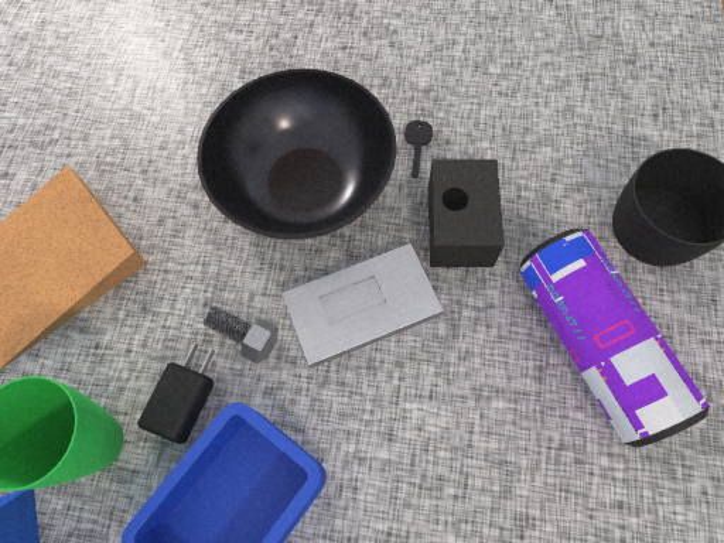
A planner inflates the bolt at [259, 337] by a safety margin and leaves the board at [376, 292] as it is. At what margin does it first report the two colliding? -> About 10 mm.
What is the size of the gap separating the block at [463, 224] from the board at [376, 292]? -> About 7 mm.
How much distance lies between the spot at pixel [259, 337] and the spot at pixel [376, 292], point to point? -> About 88 mm.
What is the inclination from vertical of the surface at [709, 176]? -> About 2 deg.
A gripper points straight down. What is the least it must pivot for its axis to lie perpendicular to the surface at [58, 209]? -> About 10 deg.
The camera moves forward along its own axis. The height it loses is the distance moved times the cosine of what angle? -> About 22 deg.
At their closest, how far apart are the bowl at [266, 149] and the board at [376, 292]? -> About 28 mm.
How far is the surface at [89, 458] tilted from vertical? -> About 7 deg.
